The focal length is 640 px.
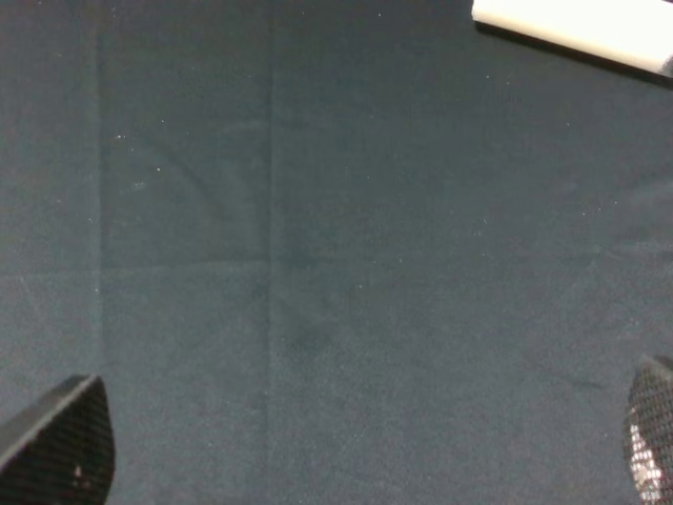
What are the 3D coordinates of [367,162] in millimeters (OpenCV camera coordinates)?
(21, -59, 434)

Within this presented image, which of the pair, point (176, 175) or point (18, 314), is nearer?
point (18, 314)

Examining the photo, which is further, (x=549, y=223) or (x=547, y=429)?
(x=549, y=223)

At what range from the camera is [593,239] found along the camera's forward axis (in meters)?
0.405

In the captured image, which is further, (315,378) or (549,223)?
(549,223)

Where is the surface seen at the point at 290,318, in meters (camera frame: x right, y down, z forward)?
(-0.027, 0.041, 0.375)

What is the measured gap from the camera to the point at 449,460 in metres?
0.336

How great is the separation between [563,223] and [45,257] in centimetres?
32.4

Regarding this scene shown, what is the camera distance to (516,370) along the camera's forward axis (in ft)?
1.184

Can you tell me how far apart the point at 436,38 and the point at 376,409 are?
0.959 ft

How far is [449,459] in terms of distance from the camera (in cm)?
33.6

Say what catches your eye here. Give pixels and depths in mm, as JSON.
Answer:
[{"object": "tube", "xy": [578, 25], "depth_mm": 468}]

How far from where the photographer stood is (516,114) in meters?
0.457

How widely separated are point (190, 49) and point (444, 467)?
34.7cm

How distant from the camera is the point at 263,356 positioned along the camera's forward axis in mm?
364

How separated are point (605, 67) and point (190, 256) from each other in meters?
0.331

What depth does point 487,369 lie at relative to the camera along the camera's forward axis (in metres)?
0.361

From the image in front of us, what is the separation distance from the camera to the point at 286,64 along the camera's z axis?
479 mm
